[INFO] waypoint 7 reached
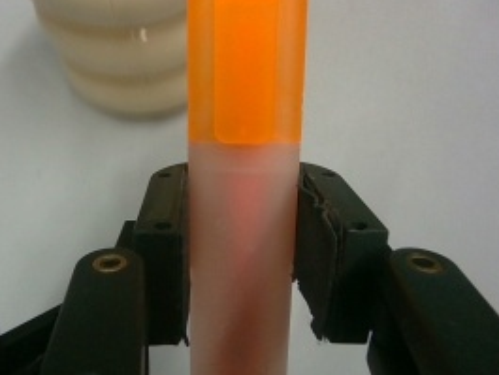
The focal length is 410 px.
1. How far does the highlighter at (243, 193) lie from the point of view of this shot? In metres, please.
approx. 0.081 m
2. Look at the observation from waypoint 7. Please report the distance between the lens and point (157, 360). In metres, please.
approx. 0.185 m
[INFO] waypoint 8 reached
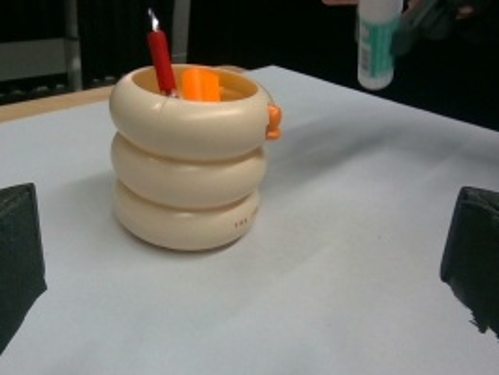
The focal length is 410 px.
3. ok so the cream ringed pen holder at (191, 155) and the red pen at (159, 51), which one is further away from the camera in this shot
the red pen
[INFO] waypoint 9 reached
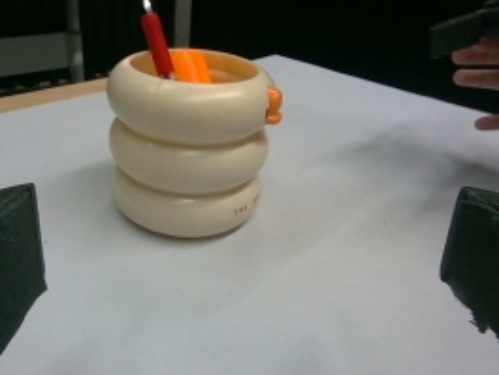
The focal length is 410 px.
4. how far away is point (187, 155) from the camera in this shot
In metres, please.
approx. 0.227 m
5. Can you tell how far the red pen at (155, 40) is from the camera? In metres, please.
approx. 0.257 m
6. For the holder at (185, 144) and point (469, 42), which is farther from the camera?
point (469, 42)
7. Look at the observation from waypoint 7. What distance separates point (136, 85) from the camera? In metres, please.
approx. 0.210 m
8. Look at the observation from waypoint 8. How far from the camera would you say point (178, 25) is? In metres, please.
approx. 2.510 m
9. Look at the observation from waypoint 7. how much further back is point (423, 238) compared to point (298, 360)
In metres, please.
approx. 0.031 m
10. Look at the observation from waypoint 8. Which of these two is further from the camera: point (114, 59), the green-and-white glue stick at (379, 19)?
point (114, 59)
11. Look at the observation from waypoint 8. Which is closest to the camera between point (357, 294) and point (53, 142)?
point (357, 294)
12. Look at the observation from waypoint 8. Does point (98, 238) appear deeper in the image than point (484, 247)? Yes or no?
yes
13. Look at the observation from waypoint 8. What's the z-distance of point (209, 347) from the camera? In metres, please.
approx. 0.205 m
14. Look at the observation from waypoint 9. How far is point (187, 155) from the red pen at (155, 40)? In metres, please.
approx. 0.086 m
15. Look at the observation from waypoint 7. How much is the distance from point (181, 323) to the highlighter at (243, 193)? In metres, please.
approx. 0.027 m
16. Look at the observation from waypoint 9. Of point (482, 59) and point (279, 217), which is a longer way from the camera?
point (482, 59)
